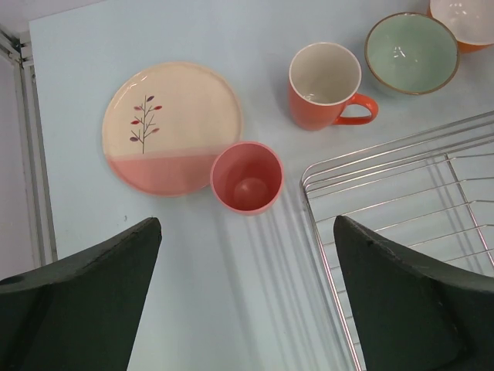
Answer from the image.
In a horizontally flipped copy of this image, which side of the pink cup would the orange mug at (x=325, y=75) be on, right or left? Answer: left
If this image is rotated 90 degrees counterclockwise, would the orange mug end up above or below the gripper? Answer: above
